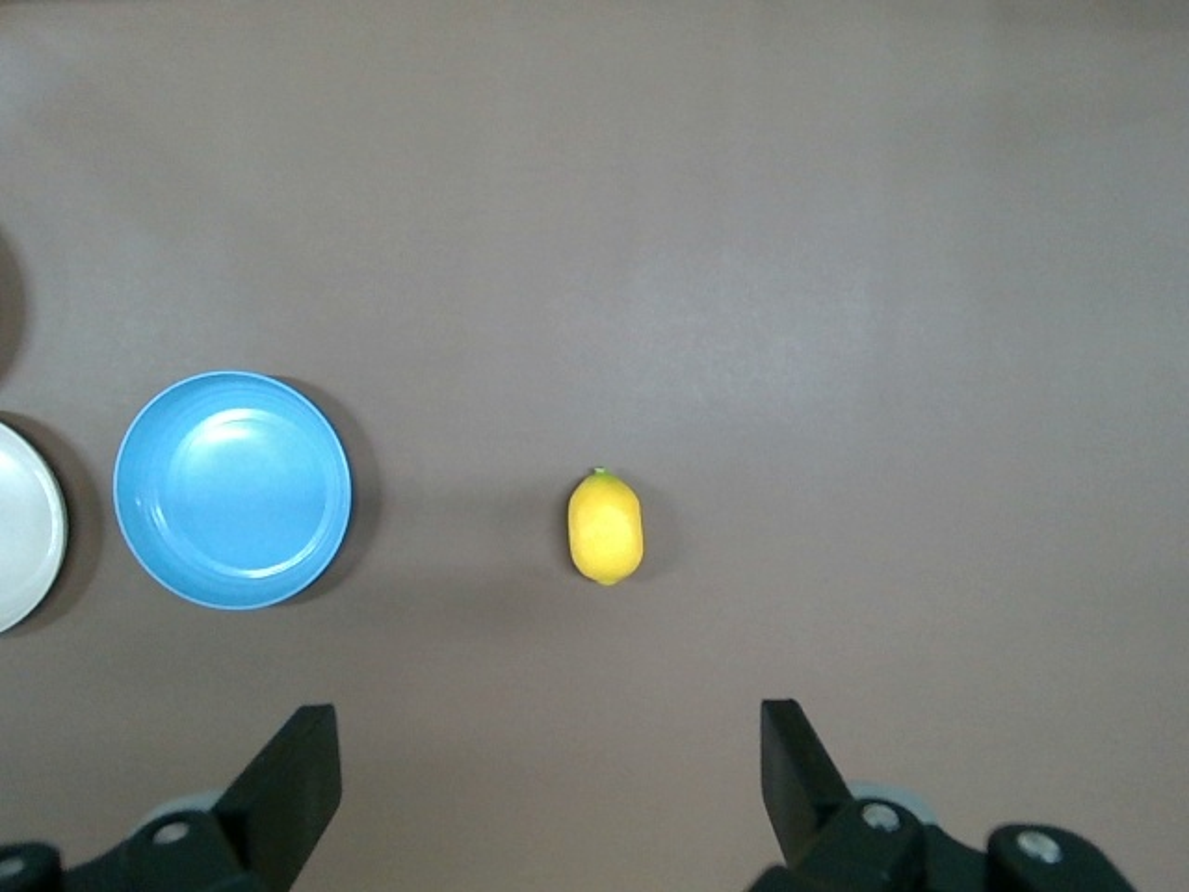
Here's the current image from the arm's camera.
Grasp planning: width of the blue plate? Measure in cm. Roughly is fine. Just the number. 20
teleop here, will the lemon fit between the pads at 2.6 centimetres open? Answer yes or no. no
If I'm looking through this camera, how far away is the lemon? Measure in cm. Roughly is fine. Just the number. 54
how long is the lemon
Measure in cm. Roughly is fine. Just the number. 9
